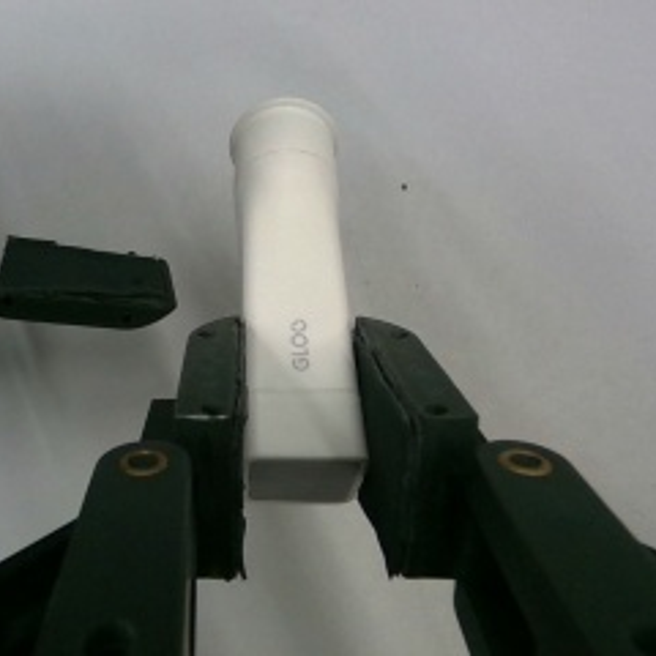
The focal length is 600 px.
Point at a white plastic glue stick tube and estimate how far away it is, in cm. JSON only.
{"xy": [304, 419], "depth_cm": 7.8}
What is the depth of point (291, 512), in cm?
16.3
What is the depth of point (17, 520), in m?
0.166
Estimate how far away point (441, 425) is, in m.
0.068
